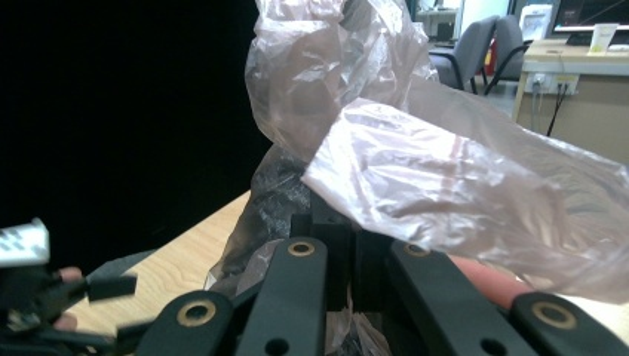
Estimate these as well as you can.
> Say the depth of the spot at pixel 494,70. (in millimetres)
Roughly 3839 millimetres from the viewpoint.
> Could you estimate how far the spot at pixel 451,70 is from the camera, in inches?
About 125.0 inches.
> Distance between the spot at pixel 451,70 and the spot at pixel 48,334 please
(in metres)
Around 3.544 metres, point to point.
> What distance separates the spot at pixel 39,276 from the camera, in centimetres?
Around 22.8 centimetres.
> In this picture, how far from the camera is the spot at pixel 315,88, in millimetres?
Its depth is about 118 millimetres.
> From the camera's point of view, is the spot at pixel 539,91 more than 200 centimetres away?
Nope
